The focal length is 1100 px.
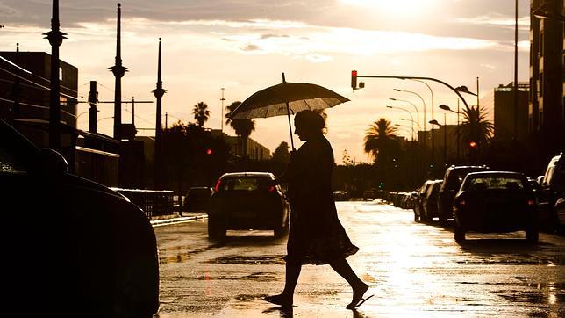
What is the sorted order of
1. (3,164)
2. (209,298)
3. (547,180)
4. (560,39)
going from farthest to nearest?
(560,39)
(547,180)
(209,298)
(3,164)

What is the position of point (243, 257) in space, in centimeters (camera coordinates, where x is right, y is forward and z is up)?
(-64, 1802, -162)

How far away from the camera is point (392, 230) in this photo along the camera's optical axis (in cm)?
3086

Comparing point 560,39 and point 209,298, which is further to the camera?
point 560,39

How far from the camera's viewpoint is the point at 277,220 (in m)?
25.9

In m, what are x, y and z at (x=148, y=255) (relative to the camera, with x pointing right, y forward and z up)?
(-0.62, 5.10, -0.44)

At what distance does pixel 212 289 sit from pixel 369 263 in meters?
5.10

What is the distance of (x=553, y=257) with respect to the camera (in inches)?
704

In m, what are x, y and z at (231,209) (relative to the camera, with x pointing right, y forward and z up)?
(-1.19, 25.56, -1.17)

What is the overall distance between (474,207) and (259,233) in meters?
7.98

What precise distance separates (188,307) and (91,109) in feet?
164

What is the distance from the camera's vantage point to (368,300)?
10914mm

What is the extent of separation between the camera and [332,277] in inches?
551

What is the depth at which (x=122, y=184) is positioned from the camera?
42688mm

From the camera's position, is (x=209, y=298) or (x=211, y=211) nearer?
(x=209, y=298)

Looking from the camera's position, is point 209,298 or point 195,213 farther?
point 195,213

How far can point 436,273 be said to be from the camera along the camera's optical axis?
47.3ft

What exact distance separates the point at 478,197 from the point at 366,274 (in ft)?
31.2

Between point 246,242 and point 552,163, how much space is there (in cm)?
903

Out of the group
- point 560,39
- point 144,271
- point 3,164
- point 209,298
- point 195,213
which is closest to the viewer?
point 144,271

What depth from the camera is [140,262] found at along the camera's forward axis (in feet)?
16.4

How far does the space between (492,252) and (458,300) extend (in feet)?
29.2

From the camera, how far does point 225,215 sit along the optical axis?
25.6 meters
